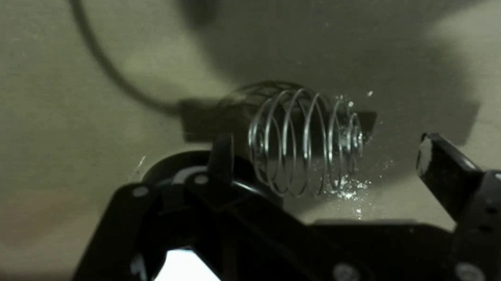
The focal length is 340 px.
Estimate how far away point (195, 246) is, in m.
0.12
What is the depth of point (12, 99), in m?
0.19
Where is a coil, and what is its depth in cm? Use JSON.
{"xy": [305, 127], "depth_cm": 18.9}
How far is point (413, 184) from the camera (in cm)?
21.9
